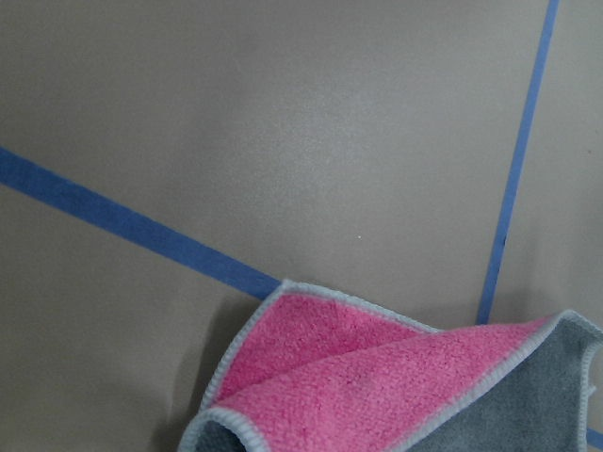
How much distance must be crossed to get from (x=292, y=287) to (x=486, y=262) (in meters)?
0.13

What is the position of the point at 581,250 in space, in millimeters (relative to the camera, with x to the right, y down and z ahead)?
(192, 16, 298)

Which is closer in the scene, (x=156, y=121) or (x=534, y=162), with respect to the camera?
(x=156, y=121)

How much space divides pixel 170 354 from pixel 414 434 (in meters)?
0.10

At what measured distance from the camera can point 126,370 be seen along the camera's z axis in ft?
0.48

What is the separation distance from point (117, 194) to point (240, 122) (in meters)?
0.06

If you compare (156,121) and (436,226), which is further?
(436,226)

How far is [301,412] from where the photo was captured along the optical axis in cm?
15.0

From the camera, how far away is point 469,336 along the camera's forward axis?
205 millimetres

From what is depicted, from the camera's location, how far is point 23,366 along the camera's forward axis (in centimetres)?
13.3

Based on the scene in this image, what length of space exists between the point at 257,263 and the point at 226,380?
45 mm

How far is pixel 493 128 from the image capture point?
0.26 metres

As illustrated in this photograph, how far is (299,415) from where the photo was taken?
0.489ft

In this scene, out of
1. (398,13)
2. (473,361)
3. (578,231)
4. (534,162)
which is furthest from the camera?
(578,231)

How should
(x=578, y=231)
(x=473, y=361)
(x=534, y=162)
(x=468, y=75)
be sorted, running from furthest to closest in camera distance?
1. (x=578, y=231)
2. (x=534, y=162)
3. (x=468, y=75)
4. (x=473, y=361)

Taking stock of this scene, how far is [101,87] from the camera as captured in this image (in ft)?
0.49

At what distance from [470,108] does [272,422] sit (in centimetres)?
19.8

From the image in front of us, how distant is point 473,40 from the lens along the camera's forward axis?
0.25m

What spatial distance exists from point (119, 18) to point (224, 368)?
5.12 inches

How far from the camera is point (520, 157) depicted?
269mm

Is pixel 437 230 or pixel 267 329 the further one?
pixel 437 230

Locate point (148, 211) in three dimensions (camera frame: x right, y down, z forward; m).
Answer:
(-0.054, -0.006, 0.154)

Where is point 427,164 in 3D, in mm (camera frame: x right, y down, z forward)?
(65, -33, 227)
